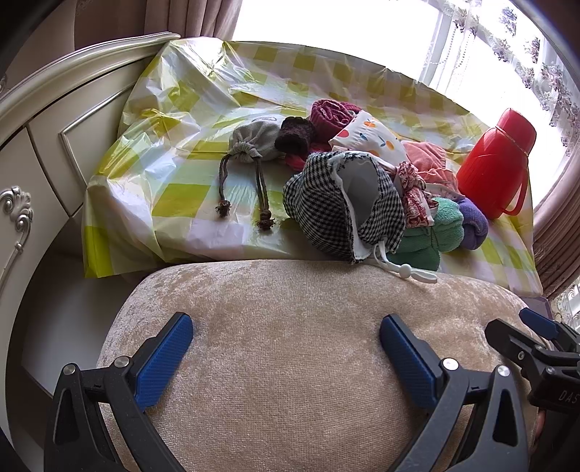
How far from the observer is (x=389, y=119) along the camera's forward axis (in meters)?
0.48

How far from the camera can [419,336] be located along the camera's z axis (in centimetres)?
10.1

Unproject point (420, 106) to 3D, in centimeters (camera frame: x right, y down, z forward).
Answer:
(40.9, -43.6, 48.0)

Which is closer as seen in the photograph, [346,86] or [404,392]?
[404,392]

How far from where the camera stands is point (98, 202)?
0.524 feet

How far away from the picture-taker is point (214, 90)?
0.34 m

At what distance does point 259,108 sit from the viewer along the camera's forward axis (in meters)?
0.40

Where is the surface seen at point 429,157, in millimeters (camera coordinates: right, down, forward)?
(208, -134, 253)

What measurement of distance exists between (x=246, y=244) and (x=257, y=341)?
10.6 centimetres

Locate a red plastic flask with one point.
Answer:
[497, 159]

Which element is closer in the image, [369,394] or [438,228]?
[369,394]

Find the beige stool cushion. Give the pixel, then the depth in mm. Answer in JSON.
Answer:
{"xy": [290, 363], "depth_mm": 93}

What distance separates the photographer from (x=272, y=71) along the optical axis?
1.475 feet

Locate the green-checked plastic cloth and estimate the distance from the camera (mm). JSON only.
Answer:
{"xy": [174, 203], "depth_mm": 215}

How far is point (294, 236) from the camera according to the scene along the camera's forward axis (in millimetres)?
206

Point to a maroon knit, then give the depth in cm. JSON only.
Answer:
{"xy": [334, 112], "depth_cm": 24.8}

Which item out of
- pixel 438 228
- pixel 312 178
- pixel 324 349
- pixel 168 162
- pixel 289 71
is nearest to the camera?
pixel 324 349

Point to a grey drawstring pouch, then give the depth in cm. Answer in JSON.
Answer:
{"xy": [254, 141], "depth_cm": 24.5}

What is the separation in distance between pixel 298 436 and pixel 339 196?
0.12 m

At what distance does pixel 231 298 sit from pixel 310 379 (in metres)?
0.07

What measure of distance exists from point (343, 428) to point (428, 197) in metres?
0.20

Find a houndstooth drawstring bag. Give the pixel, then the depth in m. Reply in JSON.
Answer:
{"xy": [348, 203], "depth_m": 0.125}

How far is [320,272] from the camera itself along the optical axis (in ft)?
0.46
